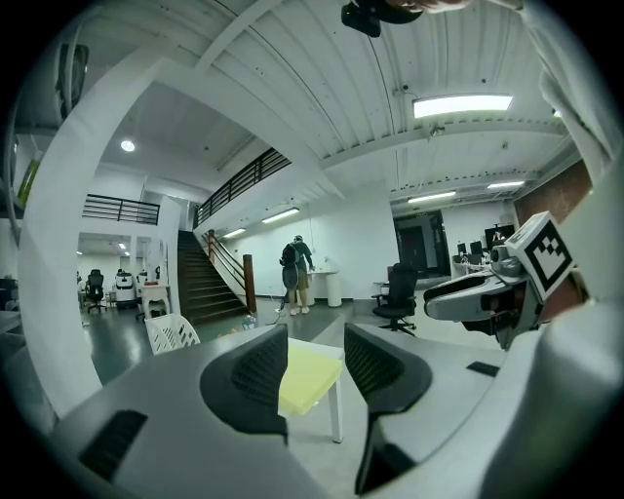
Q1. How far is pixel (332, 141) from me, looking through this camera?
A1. Approximately 6 ft.

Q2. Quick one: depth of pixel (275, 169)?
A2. Approximately 10 ft.

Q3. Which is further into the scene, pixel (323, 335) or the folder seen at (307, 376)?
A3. Pixel (323, 335).

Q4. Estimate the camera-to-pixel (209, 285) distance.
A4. Approximately 10 ft.

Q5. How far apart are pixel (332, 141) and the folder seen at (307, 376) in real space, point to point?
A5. Approximately 8 ft.

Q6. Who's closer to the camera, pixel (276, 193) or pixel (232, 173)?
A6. Pixel (276, 193).

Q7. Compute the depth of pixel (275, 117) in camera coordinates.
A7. Approximately 4 ft.

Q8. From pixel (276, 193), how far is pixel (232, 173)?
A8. Approximately 15 ft.

